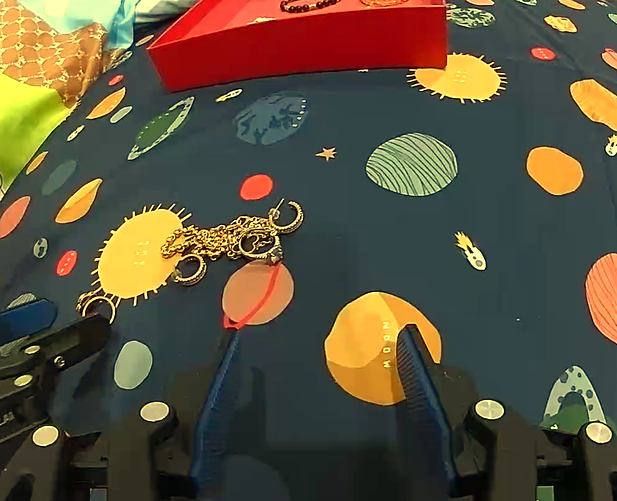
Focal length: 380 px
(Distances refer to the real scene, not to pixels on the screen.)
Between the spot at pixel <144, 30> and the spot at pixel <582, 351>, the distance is 65 cm.
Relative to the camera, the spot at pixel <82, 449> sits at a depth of 7 cm.
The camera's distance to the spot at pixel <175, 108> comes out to 29 cm.
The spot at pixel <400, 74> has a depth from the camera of 25 cm.
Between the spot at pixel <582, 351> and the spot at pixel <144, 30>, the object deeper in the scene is the spot at pixel <144, 30>.
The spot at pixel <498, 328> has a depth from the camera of 14 cm.
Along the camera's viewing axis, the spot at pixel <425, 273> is 16 cm out.
